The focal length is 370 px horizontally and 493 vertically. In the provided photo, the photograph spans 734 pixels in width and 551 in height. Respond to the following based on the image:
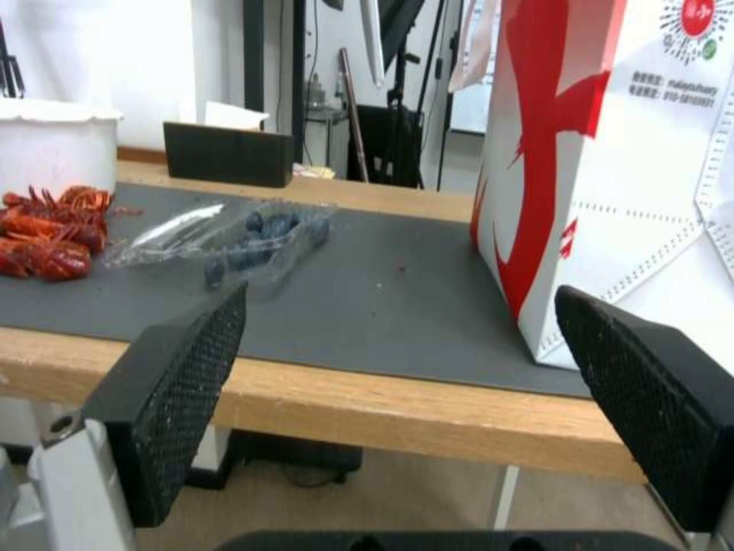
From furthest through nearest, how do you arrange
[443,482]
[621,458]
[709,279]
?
[443,482]
[709,279]
[621,458]

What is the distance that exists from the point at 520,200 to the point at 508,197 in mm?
26

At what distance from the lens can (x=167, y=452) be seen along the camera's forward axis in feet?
0.25

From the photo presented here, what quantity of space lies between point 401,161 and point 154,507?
79.96 inches

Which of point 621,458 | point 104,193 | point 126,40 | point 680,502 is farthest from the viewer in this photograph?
point 126,40

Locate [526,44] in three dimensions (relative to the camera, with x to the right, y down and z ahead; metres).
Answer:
(0.134, -0.148, 0.310)

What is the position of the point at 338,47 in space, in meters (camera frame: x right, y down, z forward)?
(-0.210, -1.233, 2.634)

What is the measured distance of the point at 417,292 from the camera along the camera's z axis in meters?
0.38

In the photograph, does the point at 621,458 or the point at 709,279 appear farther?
the point at 709,279

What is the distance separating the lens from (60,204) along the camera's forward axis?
409 mm

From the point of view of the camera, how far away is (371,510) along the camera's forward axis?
3.724 ft

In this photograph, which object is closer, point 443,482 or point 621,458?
point 621,458

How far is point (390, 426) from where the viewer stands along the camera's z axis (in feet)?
0.76

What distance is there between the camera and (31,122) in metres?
0.42

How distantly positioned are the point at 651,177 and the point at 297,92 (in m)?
1.36

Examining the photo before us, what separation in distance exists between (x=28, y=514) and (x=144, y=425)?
0.02 m

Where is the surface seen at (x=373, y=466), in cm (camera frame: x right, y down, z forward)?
(2.0, 48.3, 127.0)

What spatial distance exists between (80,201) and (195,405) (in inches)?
18.73

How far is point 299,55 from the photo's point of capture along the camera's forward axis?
1.40 m

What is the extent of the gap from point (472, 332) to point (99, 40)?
93.1 centimetres

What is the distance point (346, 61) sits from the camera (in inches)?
103.15

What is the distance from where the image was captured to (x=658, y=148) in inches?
9.43

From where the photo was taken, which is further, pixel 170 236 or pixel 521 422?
pixel 170 236
